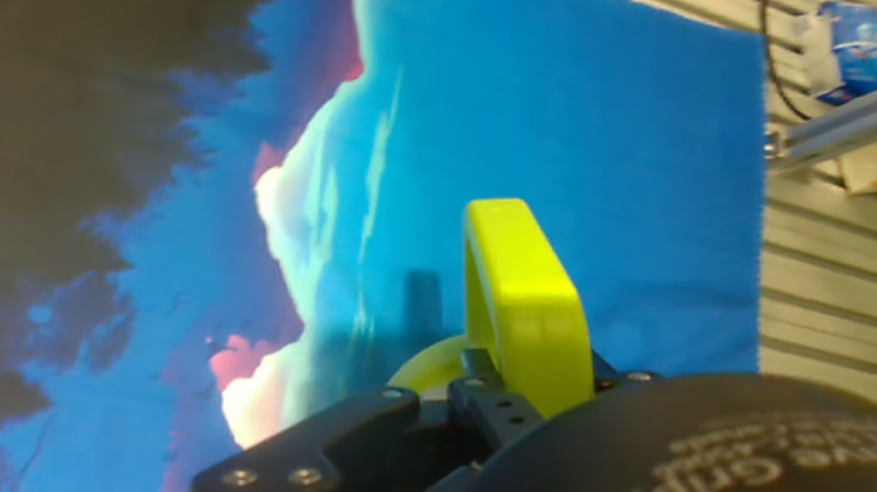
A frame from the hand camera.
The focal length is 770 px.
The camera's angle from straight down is 26 deg.
